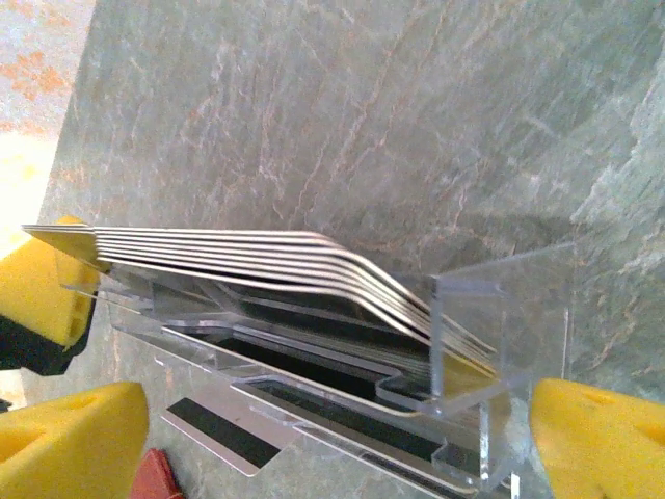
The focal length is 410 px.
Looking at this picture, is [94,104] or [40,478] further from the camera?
[94,104]

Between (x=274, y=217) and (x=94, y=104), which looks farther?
(x=94, y=104)

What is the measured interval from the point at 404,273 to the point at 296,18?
0.478 ft

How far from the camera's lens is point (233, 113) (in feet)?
0.834

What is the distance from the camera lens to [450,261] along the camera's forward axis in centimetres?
16.4

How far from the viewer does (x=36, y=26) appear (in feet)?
1.267

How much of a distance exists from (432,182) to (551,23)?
0.218 ft

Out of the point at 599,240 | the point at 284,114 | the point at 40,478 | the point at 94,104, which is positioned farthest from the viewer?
the point at 94,104

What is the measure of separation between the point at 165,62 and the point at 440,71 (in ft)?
0.774

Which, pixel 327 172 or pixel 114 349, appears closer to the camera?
pixel 327 172

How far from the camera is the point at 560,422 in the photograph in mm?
82

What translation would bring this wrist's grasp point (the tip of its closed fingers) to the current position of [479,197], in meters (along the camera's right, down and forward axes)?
(0.054, -0.054, 0.061)

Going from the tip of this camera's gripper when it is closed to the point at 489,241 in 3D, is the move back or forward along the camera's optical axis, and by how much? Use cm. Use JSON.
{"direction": "forward", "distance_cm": 5.9}

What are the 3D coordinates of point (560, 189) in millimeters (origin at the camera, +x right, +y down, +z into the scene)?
(75, -19, 136)

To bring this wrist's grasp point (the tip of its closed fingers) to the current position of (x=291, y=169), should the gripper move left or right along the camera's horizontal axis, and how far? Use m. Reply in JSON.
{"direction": "left", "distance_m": 0.025}

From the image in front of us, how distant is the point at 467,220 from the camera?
158 mm

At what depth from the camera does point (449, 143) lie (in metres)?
0.161

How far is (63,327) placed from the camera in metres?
0.197

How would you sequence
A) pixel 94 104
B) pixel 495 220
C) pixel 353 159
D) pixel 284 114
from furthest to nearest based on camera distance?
pixel 94 104, pixel 284 114, pixel 353 159, pixel 495 220

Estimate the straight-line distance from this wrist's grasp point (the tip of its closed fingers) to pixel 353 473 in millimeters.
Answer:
139

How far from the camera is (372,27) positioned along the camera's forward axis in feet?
0.595

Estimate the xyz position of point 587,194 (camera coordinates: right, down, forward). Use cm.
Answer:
(8.1, -1.7, 13.0)

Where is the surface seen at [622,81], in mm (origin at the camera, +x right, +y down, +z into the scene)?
(87, -50, 122)

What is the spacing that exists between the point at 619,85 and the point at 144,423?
16.2 centimetres

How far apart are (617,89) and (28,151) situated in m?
0.592

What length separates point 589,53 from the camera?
12.8cm

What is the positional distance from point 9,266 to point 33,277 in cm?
1.2
